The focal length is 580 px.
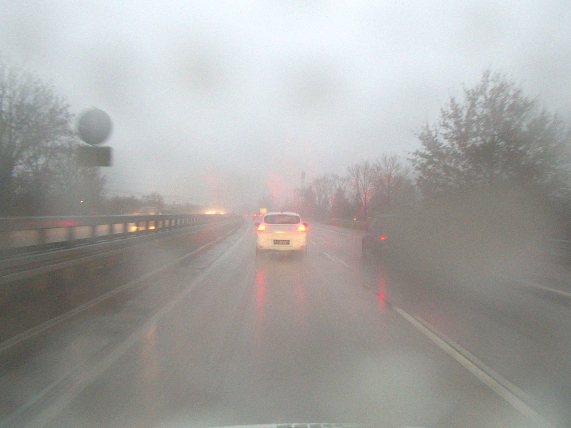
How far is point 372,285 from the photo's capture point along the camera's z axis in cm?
1743

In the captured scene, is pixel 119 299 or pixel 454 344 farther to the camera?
pixel 119 299

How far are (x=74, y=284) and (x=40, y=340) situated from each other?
437 centimetres

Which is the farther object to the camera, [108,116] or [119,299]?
[108,116]

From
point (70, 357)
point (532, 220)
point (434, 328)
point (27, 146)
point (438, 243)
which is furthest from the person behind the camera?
point (27, 146)

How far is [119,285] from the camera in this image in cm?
1075

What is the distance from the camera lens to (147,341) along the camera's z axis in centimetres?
661

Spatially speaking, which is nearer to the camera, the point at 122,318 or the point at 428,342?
the point at 428,342

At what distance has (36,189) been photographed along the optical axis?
2096 inches

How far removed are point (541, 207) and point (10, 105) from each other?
3787 cm

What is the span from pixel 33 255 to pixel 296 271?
32.1ft

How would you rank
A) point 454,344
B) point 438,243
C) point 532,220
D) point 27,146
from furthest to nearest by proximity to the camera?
point 27,146
point 532,220
point 438,243
point 454,344

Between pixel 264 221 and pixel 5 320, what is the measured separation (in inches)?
451

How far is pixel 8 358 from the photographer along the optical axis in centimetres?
575

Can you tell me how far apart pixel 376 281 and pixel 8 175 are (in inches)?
1441

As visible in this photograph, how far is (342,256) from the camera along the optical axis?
57.6 ft

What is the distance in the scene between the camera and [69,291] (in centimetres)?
978

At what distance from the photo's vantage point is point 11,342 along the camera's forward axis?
634 centimetres

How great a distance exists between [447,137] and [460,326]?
3739 cm

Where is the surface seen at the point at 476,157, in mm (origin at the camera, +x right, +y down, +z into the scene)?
(12583, -3516, 37657)

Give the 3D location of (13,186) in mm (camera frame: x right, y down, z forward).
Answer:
(-21059, -2071, 44880)

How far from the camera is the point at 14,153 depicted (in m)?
44.6

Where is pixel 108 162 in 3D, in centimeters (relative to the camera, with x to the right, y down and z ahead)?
(-378, -104, 1235)
